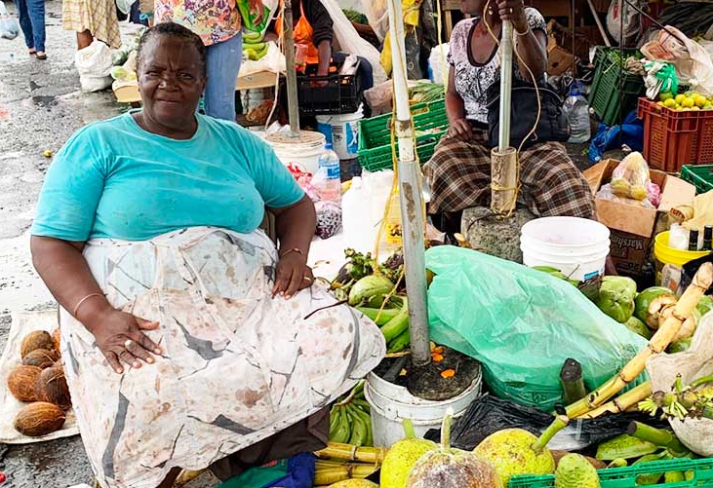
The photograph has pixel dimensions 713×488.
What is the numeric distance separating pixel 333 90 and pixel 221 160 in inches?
151

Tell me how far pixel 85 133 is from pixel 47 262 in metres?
0.43

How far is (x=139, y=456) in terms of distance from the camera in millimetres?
2439

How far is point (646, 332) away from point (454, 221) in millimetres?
1590

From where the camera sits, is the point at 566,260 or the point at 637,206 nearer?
the point at 566,260

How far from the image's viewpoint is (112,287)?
2581mm

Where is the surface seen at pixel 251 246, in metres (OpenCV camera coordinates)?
(-0.36, 0.01, 2.81)

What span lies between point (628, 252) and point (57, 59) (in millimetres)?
10385

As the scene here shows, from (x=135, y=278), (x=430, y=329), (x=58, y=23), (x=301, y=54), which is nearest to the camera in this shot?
(x=135, y=278)

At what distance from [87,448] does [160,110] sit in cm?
109

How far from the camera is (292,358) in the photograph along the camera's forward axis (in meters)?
2.60

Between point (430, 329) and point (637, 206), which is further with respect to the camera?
point (637, 206)

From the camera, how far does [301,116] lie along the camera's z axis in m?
6.63

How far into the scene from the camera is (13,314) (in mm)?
4514

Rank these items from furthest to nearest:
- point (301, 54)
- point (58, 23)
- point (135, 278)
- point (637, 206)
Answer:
point (58, 23)
point (301, 54)
point (637, 206)
point (135, 278)

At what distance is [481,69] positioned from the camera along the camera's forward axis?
4.47m

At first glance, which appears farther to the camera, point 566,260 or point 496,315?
point 566,260

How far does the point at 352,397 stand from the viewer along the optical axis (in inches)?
126

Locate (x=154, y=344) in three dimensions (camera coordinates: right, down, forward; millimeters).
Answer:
(-607, 306, 2498)

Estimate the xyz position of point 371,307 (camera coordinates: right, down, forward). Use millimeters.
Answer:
(65, 272, 3451)

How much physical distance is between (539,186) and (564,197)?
0.16 m

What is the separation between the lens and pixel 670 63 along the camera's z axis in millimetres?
6384

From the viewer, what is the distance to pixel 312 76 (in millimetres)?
6471
